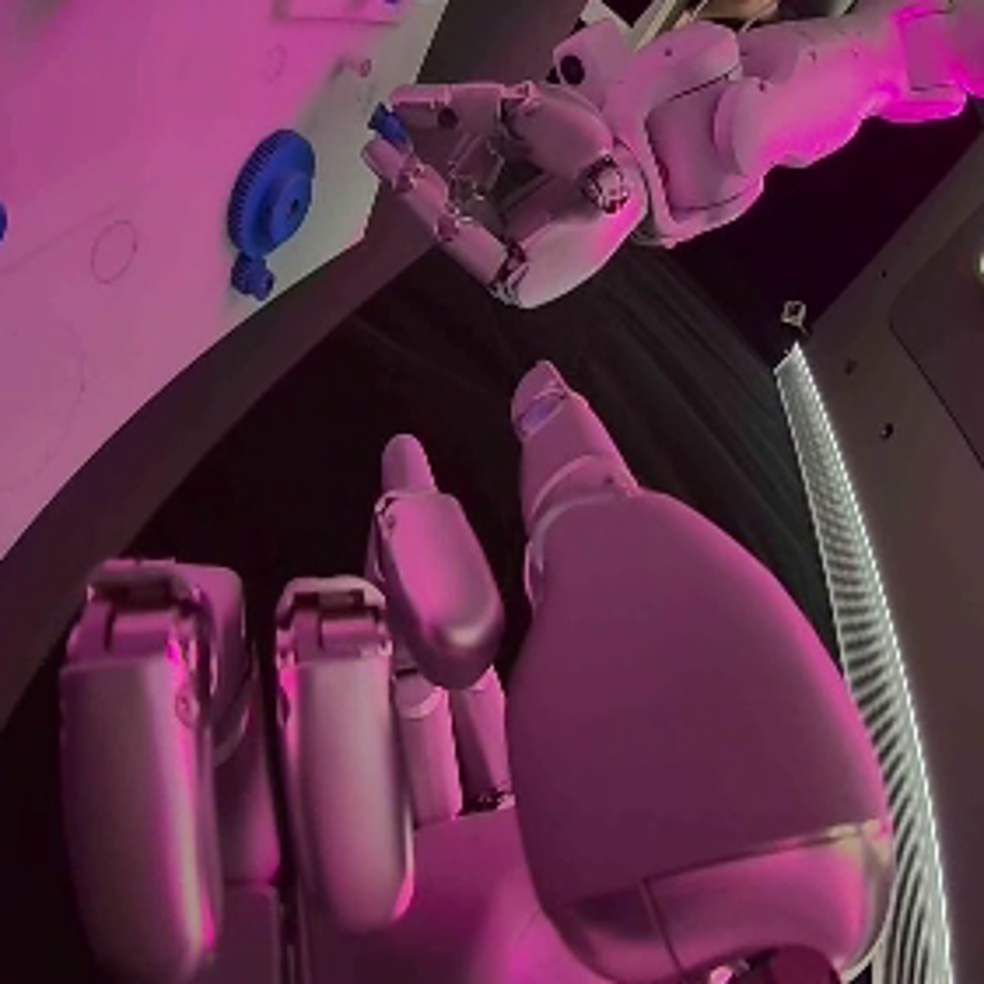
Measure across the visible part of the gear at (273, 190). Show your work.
Actual span ≈ 5.9 cm
Endpoints: (241, 254), (299, 139)
Span in pixels = √((299 - 241)² + (254 - 139)²) = 129 px
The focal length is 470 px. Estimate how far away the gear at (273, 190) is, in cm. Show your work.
Distance from the camera = focal length · actual span / span in pixels = 470 · 5.9 / 129 = 21.5 cm
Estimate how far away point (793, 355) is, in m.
2.786
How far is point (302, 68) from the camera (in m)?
0.178
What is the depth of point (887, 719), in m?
1.343
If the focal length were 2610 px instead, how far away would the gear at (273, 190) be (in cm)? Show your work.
Distance from the camera = focal length · actual span / span in pixels = 2610 · 5.9 / 129 = 119.4 cm
